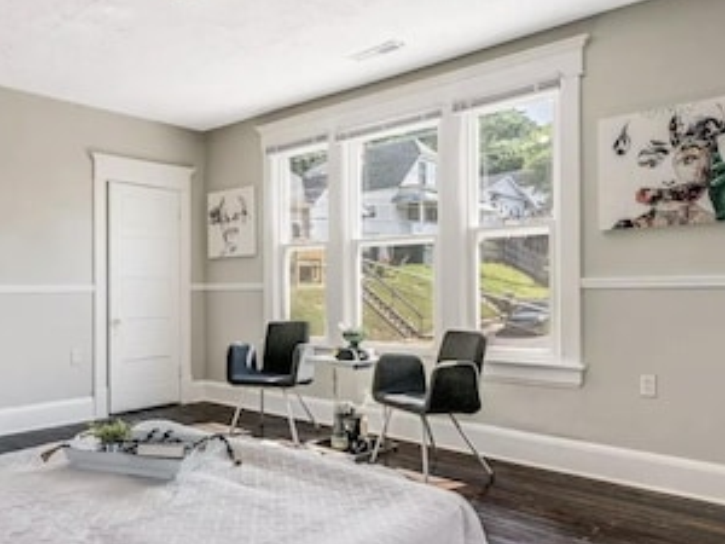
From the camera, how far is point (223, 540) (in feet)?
4.72

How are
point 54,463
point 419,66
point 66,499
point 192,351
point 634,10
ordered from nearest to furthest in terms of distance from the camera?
point 66,499 < point 54,463 < point 634,10 < point 419,66 < point 192,351

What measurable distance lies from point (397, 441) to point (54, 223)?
9.56ft

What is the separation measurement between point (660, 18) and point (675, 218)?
103 centimetres

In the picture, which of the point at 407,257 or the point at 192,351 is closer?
the point at 407,257

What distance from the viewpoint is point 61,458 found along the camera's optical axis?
202 centimetres

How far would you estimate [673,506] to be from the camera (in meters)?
3.42

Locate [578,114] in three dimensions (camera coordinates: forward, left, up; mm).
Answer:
(3884, -1160, 879)

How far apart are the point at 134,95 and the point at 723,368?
158 inches

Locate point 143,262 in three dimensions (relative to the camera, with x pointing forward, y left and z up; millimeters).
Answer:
(5416, 1857, 84)

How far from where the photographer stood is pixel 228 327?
575 cm

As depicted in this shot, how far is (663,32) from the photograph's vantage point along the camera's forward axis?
362cm

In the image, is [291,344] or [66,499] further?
[291,344]

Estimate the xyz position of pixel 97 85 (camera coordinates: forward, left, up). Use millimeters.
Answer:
(4478, 1894, 1327)

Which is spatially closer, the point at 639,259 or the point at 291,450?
the point at 291,450

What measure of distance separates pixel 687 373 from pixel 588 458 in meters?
0.68

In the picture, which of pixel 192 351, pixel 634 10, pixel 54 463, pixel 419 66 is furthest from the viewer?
pixel 192 351

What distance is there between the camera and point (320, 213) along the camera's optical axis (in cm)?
526

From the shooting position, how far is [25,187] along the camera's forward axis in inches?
179

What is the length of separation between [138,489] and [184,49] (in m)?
2.90

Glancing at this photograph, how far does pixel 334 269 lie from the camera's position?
16.5 feet

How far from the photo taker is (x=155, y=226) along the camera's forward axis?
552cm

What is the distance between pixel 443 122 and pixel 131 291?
2.81 meters
